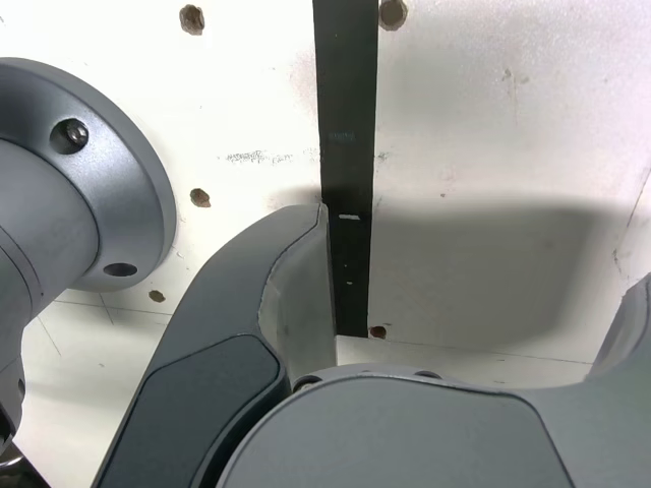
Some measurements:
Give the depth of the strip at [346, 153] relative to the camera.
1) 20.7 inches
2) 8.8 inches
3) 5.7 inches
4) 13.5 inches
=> 3
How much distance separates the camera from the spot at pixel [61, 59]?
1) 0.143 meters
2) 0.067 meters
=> 1
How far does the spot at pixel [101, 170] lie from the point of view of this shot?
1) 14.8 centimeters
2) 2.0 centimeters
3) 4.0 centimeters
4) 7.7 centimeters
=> 1
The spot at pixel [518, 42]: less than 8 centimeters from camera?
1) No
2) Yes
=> 1
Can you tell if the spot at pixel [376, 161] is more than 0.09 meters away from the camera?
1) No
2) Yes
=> 2
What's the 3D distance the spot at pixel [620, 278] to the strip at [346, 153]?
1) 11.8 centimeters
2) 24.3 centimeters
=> 1
